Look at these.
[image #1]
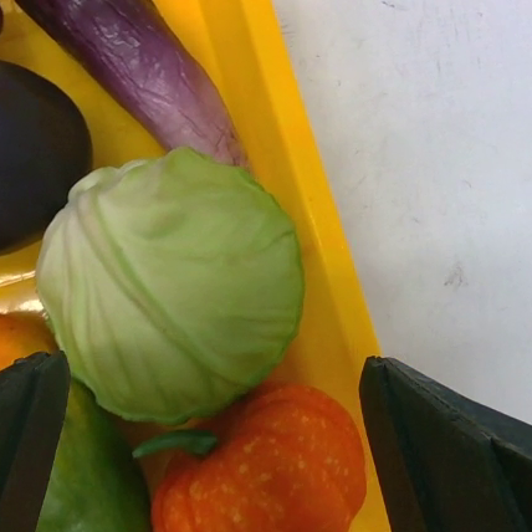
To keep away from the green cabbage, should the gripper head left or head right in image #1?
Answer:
right
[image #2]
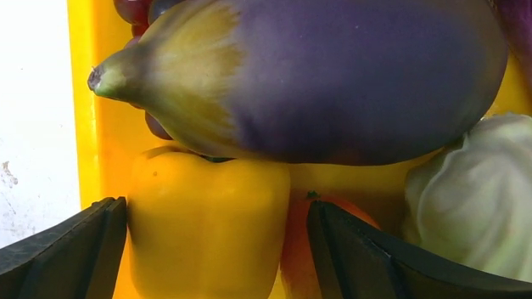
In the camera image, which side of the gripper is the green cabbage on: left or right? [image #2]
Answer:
right
